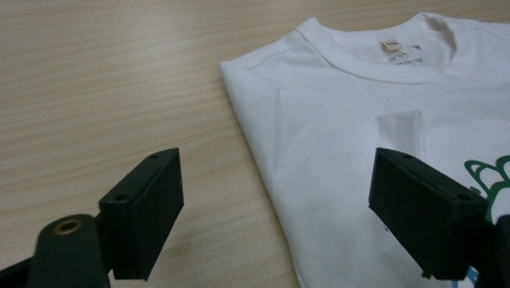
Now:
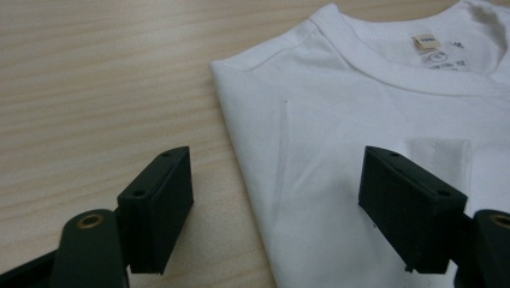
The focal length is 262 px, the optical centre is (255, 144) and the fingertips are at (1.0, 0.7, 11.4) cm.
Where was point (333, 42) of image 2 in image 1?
[316, 47]
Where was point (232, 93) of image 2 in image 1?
[238, 84]
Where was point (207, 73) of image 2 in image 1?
[216, 72]
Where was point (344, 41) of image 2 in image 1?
[324, 46]
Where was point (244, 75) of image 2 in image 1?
[246, 71]
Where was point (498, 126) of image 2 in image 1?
[448, 105]
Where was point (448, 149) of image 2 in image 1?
[405, 118]
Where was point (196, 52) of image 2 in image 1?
[205, 57]
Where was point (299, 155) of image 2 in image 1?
[291, 127]
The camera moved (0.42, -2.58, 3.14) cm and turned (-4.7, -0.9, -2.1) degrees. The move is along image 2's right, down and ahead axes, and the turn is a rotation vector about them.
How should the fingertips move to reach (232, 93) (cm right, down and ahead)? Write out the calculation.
Same point in image 1: (238, 84)
Lens distortion: small
Corrected for the turn = (238, 84) rotated by (4.7, 0.9, 2.1) degrees = (244, 60)
Parallax in y = 60 - 93 = -33 px
Pixels from centre = 60 - 144 = -84 px
Depth = (focal length * move down - pixels from centre * move ahead) / parallax = (262 * (-2.58) - (-84) * 3.14) / (-33) = (-675.96 - (-263.76)) / (-33) = -412.2 / (-33) = 12.5 cm
Right of the camera = (x - centre x) * depth / focal length = (232 - 255) * 12.5 / 262 = -1.1 cm
Down from the camera = (y - centre y) * depth / focal length = (93 - 144) * 12.5 / 262 = -2.4 cm
From the fingertips = (right, down, depth) - fingertips = (-1.1, -2.4, 12.5) - (1.0, 0.7, 11.4) = (-2.1, -3.1, 1.1) cm
Between the fingers? no
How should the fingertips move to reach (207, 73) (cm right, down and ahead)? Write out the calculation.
Same point in image 1: (216, 72)
Lens distortion: small
Corrected for the turn = (216, 72) rotated by (4.7, 0.9, 2.1) degrees = (222, 47)
Parallax in y = 47 - 73 = -26 px
Pixels from centre = 47 - 144 = -97 px
Depth = (focal length * move down - pixels from centre * move ahead) / parallax = (262 * (-2.58) - (-97) * 3.14) / (-26) = (-675.96 - (-304.58)) / (-26) = -371.38 / (-26) = 14.3 cm
Right of the camera = (x - centre x) * depth / focal length = (207 - 255) * 14.3 / 262 = -2.6 cm
Down from the camera = (y - centre y) * depth / focal length = (73 - 144) * 14.3 / 262 = -3.9 cm
From the fingertips = (right, down, depth) - fingertips = (-2.6, -3.9, 14.3) - (1.0, 0.7, 11.4) = (-3.6, -4.6, 2.9) cm
Between the fingers? no
